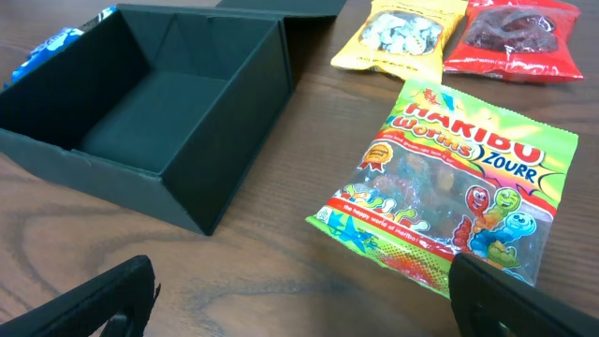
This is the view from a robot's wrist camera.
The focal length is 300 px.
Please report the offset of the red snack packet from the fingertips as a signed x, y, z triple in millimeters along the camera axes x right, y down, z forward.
204, -148, 189
